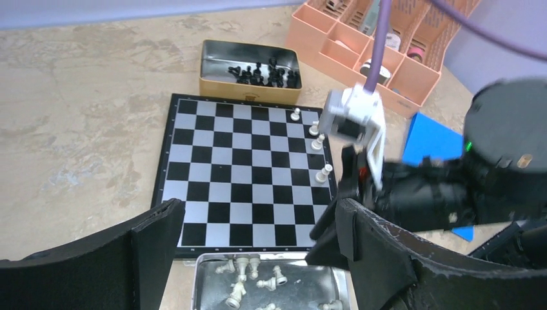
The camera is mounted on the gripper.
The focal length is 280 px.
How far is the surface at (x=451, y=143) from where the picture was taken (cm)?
I'd estimate 57.6 cm.
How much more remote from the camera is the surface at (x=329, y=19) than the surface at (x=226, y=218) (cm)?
The surface at (x=329, y=19) is farther by 19.2 cm.
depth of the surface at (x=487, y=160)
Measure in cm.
The surface at (x=487, y=160) sits about 14.3 cm away.
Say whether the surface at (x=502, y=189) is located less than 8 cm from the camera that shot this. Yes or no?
no
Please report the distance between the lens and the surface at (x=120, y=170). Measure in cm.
I'd say 41.3 cm.
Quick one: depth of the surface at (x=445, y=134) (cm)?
Looks like 58.4 cm.
